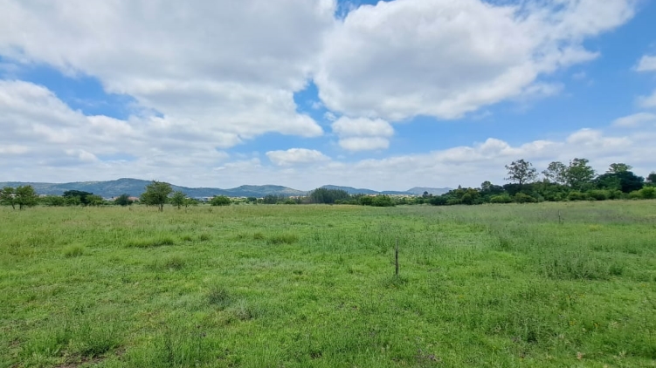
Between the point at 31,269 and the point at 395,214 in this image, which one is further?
the point at 395,214

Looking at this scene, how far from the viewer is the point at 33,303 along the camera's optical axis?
6.09 meters

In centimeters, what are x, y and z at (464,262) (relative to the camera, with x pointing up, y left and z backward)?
(-257, -431, -1045)

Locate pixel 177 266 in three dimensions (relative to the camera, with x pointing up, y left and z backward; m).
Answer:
(-2.58, 4.67, -9.31)

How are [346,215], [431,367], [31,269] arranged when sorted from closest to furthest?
[431,367], [31,269], [346,215]

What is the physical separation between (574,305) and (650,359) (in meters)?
1.98

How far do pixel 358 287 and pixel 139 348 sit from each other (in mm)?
4894

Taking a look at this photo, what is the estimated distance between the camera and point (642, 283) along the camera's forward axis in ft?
27.5

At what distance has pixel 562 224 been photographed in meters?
20.1

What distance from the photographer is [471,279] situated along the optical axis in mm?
8627

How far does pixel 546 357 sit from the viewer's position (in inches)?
185

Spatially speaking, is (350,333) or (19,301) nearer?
(350,333)

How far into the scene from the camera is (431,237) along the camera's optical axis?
1550 centimetres

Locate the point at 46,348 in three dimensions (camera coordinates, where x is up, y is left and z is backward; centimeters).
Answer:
(-246, 419, -429)

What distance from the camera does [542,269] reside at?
9.55m

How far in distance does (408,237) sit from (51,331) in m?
13.1

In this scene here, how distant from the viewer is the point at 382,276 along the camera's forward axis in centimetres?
862

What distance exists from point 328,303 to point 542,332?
12.1 feet

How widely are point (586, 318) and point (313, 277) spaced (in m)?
5.63

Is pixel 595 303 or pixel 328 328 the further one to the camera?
pixel 595 303

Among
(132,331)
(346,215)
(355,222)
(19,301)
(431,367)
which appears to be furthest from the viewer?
(346,215)

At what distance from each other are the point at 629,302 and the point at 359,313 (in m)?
5.73

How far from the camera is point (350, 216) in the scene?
95.7 feet
